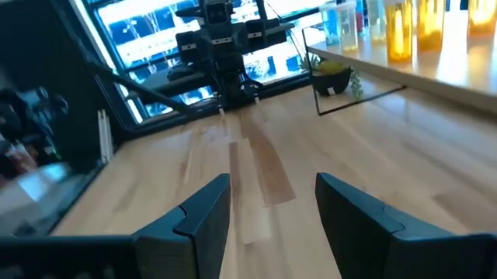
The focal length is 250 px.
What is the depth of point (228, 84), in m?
0.71
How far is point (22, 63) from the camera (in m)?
0.62
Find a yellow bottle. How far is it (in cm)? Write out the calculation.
Location: (401, 12)
Endpoints: (386, 31), (411, 31)
Apparent span = 411 − 386 = 25 px
Actual span ≈ 2.3 cm
Depth = focal length × actual span / apparent span = 250 × 2.3 / 25 = 23.0 cm
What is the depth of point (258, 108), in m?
0.69
